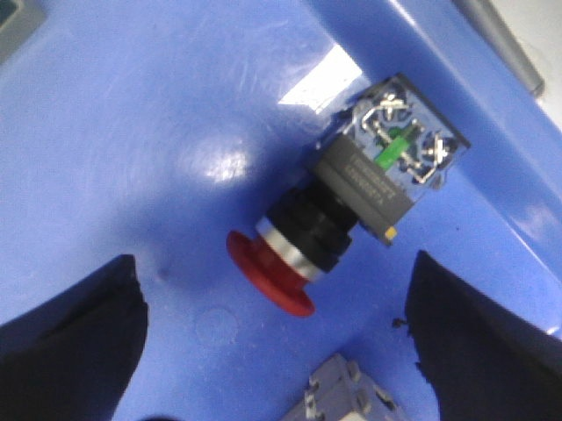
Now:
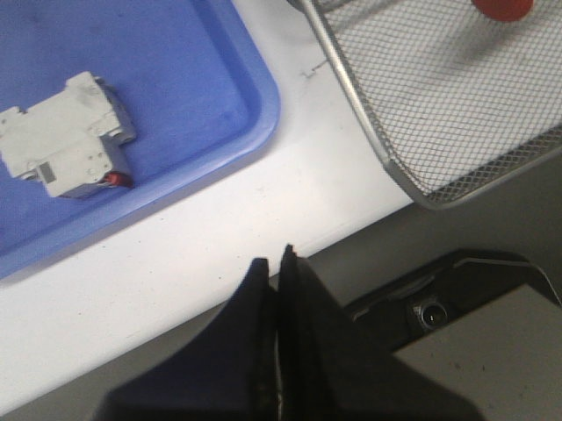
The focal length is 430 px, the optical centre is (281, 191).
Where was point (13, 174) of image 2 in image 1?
out of view
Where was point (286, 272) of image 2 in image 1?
on the gripper
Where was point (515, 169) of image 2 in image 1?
out of view
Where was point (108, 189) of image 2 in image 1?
out of view
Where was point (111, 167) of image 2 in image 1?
out of view
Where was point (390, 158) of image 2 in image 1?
out of view
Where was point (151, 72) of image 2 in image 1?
[398, 303]
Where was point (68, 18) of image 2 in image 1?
[213, 252]
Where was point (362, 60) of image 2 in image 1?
out of view
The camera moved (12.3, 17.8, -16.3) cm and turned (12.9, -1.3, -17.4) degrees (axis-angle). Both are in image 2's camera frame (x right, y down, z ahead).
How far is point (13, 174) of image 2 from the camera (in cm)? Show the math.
Match in image 1: out of view, so can't triangulate
Depth: about 27.3 cm
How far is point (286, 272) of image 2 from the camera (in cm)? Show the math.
Match in image 1: it moves with the camera, so can't triangulate
Depth: about 11.5 cm
